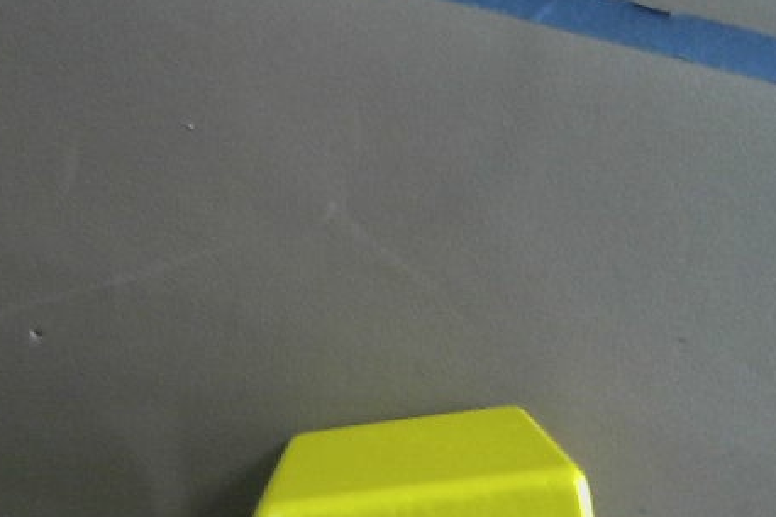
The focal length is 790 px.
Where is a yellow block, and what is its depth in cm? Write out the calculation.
Pixel: (460, 509)
Endpoints: (260, 505), (590, 505)
Apparent size = 590 - 260 = 330 px
Physical size: about 5.0 cm
Distance from the camera = focal length * physical size / apparent size = 790 * 5.0 / 330 = 12.0 cm
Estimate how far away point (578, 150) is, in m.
0.166
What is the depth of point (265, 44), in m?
0.170
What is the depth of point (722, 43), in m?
0.167
